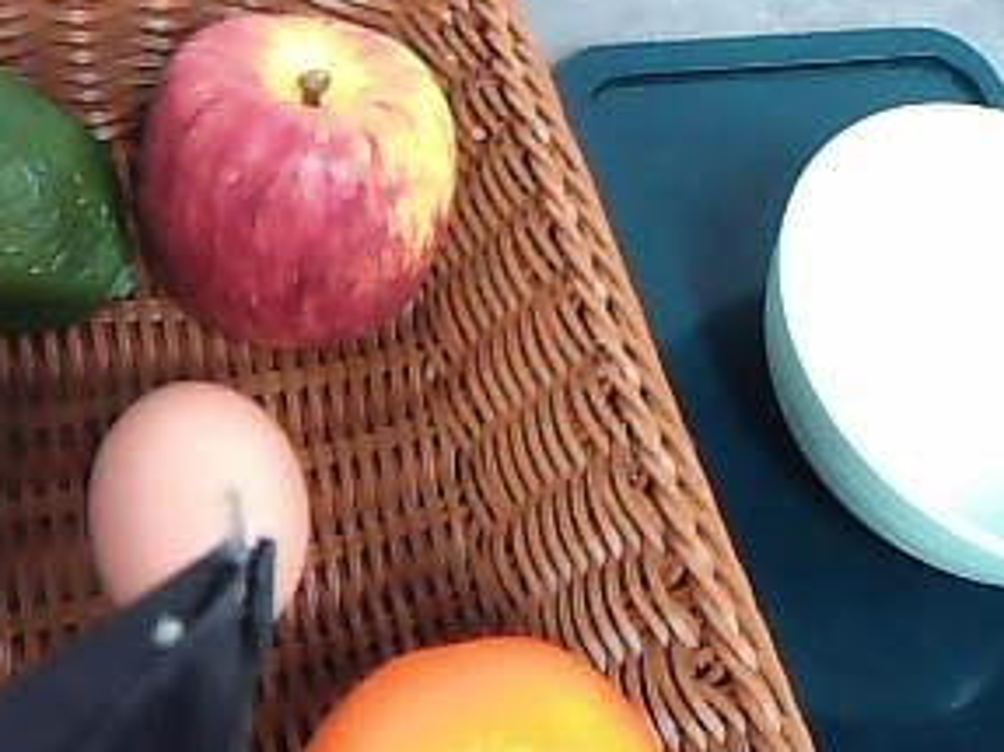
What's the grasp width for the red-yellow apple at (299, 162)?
A grasp on the red-yellow apple at (299, 162) requires a jaw opening of about 2.6 in.
